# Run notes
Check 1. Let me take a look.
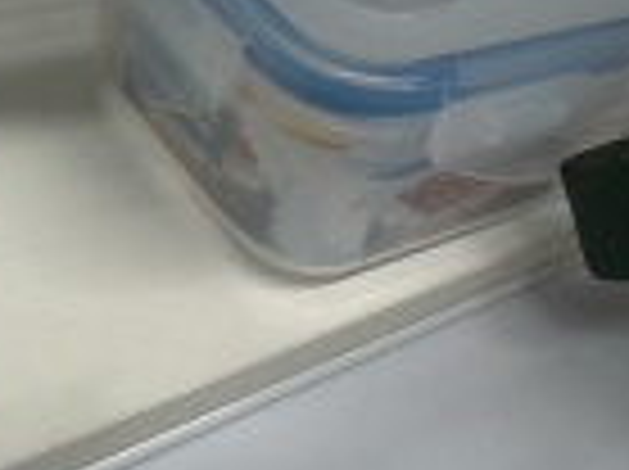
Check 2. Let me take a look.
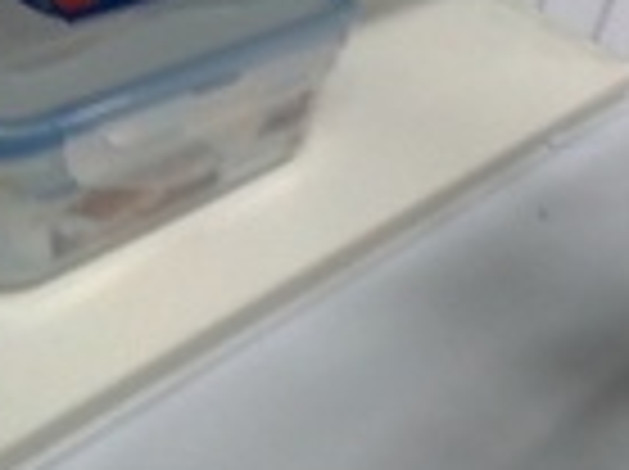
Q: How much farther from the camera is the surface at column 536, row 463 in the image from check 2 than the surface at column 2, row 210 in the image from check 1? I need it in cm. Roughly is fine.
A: 6 centimeters
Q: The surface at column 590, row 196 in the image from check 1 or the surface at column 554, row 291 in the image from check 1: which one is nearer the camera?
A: The surface at column 590, row 196 in the image from check 1
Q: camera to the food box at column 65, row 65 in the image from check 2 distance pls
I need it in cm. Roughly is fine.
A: 21 centimeters
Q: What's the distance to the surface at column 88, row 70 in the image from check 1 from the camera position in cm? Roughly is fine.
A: 22 centimeters
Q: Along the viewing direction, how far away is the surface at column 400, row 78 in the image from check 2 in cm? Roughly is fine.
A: 33 centimeters
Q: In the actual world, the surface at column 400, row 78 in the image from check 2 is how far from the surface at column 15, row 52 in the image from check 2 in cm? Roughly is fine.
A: 15 centimeters
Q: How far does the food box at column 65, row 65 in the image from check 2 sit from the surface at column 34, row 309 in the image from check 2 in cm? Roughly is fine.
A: 6 centimeters
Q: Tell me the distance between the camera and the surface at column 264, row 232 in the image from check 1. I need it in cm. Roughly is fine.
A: 18 centimeters
